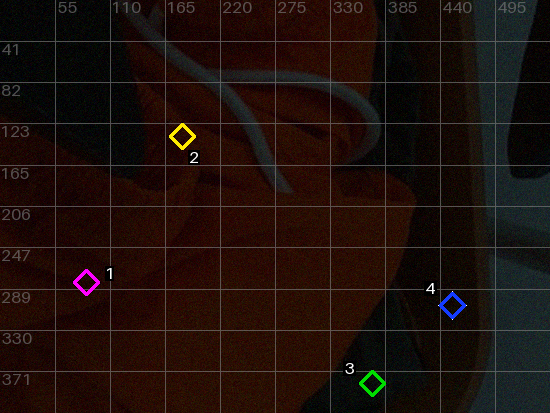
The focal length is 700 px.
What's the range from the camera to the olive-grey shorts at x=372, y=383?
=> 13.5 in
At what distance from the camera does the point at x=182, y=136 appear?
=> 10.8 in
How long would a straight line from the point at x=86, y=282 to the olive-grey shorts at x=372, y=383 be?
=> 5.8 in
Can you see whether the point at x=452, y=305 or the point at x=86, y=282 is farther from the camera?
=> The point at x=452, y=305
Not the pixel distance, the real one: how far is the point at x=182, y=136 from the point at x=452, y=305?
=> 6.8 in
